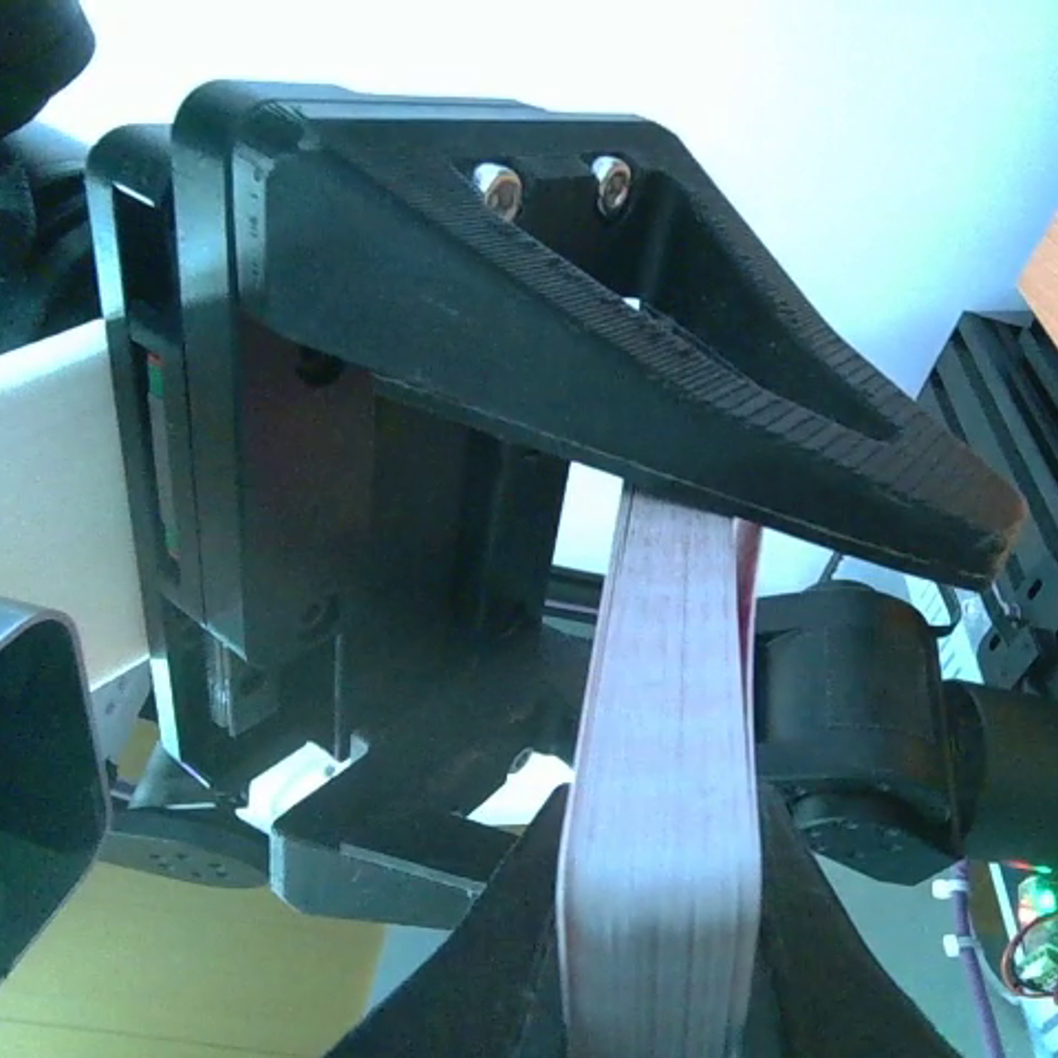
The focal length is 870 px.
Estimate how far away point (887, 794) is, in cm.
26.2
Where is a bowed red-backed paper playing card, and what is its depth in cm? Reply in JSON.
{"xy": [660, 854], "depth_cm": 5.7}
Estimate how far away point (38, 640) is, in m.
0.090
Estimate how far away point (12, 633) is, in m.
0.084
